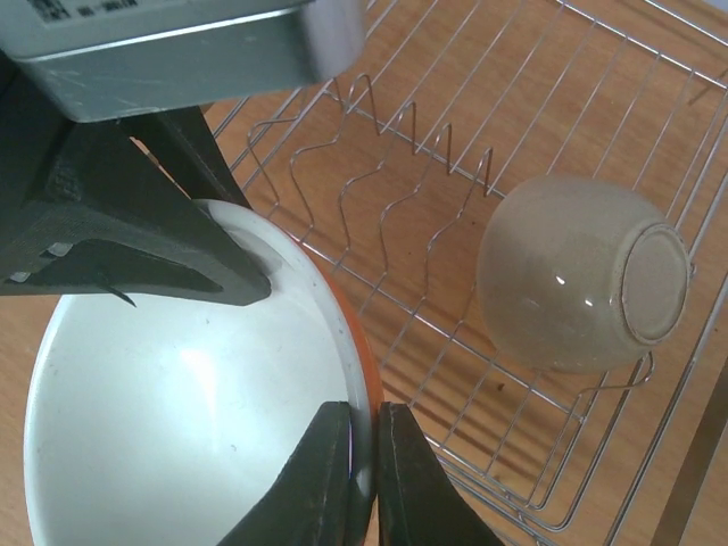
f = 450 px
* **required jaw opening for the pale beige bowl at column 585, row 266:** 10.4 centimetres
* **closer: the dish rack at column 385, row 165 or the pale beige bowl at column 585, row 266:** The pale beige bowl
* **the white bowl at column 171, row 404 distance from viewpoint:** 15.2 centimetres
